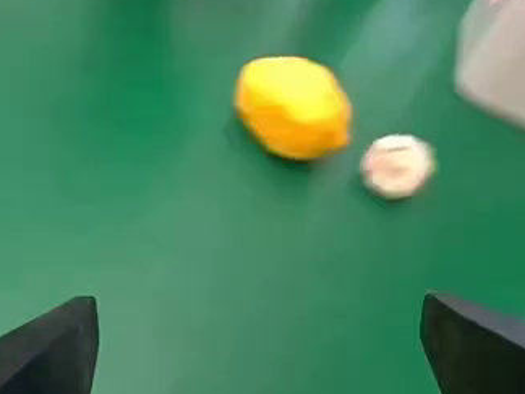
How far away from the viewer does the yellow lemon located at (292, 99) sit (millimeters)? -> 281
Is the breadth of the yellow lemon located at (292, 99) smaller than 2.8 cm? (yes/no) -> No.
